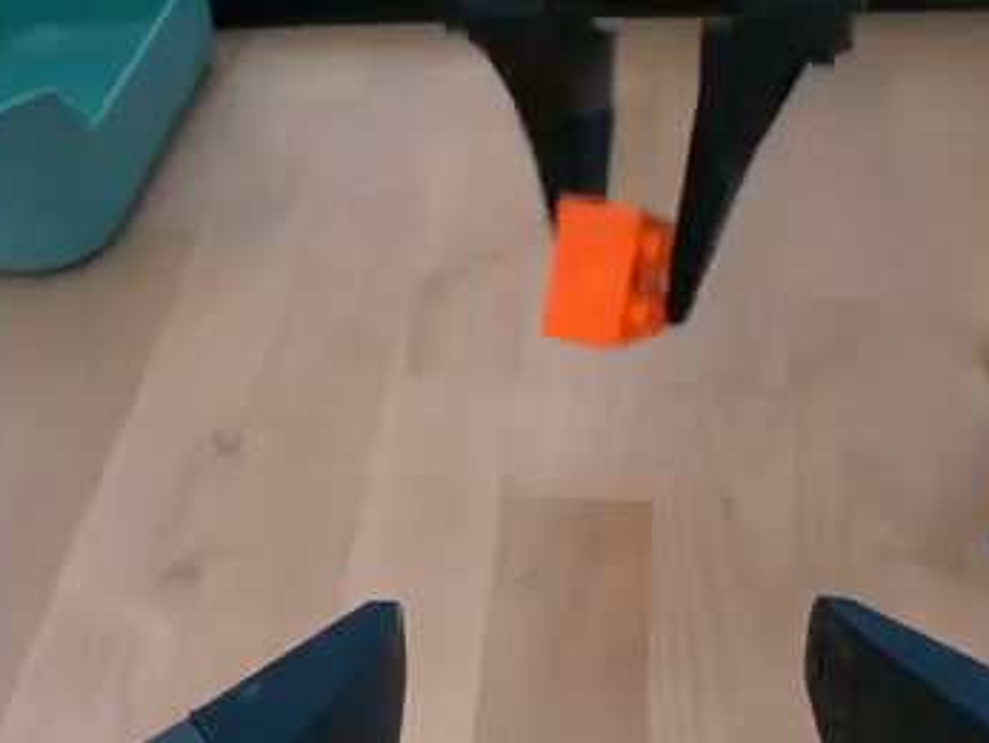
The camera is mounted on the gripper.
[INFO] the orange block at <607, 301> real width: 1 in.
